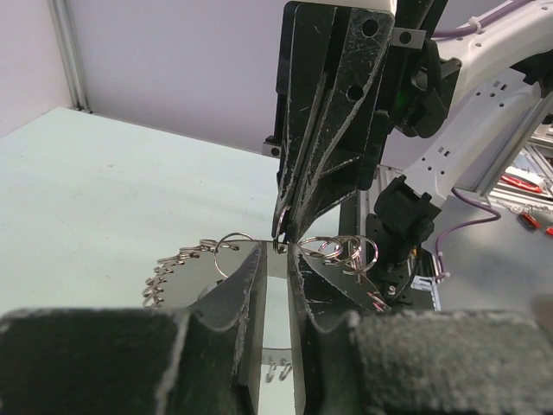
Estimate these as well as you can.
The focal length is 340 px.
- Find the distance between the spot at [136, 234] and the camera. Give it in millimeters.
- Depth: 545 millimeters.
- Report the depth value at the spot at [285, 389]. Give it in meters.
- The camera is 0.401 meters from the spot at [285, 389].
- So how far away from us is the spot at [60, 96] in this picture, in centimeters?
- Roughly 80.0 centimeters.
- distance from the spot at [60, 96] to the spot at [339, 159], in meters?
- They're about 0.859 meters apart.
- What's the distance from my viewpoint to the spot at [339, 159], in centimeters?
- Somewhere near 19.4 centimeters.
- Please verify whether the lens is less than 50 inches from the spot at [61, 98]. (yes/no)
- yes
